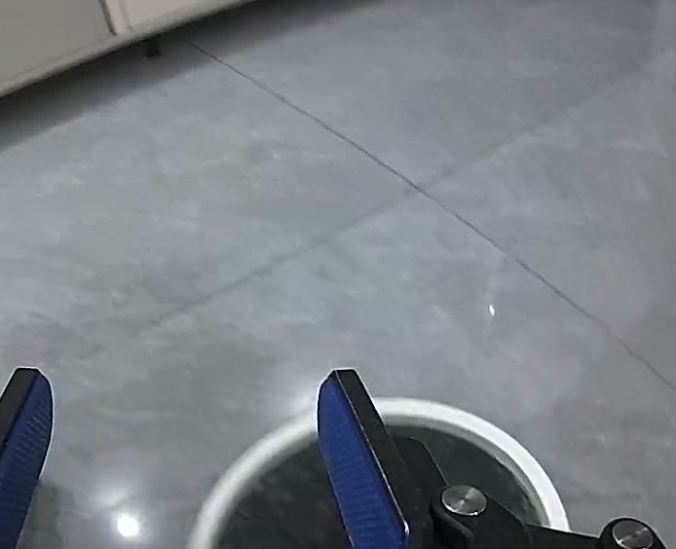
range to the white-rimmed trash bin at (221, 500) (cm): 37.7
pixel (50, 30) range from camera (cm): 127.7
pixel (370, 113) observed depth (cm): 124.7
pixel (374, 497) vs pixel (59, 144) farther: pixel (59, 144)
